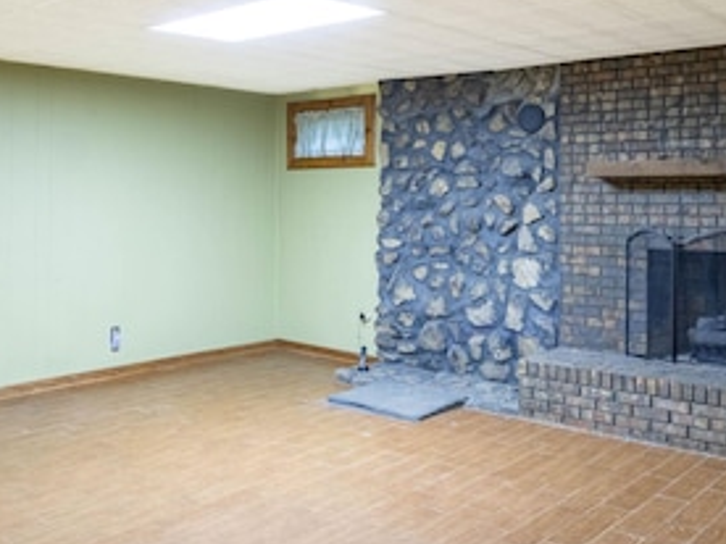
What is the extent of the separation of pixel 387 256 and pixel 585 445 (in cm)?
240

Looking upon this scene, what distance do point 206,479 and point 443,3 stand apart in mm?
2537

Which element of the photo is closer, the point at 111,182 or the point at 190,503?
the point at 190,503

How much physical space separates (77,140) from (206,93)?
47.0 inches

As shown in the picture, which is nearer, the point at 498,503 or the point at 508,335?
the point at 498,503

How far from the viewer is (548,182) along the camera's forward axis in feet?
17.5

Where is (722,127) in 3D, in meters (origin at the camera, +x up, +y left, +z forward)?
(0.84, -2.08, 4.50)

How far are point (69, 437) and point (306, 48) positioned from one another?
2.62m

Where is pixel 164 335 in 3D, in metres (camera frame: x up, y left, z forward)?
(-0.47, 1.55, 6.60)

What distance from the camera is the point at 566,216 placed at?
524cm

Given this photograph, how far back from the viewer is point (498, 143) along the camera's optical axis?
5595mm

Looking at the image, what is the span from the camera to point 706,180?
15.1 ft

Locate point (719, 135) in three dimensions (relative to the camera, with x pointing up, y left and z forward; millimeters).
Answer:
(796, -2069, 4510)

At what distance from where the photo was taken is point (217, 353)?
693 cm

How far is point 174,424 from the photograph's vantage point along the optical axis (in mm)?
5070

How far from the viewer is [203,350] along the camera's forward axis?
6863mm

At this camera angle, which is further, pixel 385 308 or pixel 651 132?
pixel 385 308

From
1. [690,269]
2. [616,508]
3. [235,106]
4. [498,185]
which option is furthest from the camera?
[235,106]

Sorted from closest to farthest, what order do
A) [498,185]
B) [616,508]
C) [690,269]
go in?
[616,508] < [690,269] < [498,185]

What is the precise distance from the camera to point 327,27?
4109 millimetres

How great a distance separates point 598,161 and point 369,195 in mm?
2156

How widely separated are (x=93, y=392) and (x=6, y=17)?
9.31 feet

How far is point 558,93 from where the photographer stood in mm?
5242
